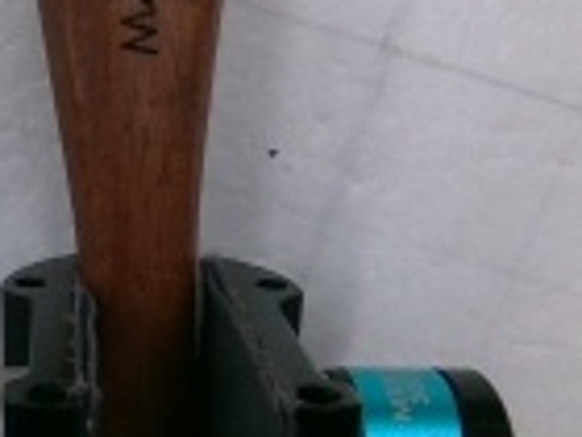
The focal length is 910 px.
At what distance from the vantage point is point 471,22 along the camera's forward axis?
0.354 feet

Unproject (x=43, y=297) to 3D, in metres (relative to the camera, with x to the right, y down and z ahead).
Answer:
(-0.023, 0.007, 0.081)

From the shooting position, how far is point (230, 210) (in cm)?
10.6

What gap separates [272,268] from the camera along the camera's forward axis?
10.8 cm

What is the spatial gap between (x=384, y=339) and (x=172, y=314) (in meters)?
0.038

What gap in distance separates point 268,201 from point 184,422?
0.101 ft

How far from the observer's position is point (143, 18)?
76 mm

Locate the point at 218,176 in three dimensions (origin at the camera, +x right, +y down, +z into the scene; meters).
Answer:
(-0.008, -0.005, 0.104)

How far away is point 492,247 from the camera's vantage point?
4.49 inches

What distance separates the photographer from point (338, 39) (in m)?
0.105

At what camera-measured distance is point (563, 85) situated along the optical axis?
0.367ft

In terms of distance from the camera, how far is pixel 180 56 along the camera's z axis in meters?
0.078

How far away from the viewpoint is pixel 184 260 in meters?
0.083

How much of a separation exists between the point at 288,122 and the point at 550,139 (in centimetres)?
3.0

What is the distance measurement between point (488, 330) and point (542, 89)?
28mm

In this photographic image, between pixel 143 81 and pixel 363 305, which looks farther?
pixel 363 305

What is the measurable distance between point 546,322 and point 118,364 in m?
0.057

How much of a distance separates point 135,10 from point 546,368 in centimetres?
7.0

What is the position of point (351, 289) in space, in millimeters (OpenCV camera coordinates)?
(7, 8, 111)

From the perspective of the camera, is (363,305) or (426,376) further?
(363,305)
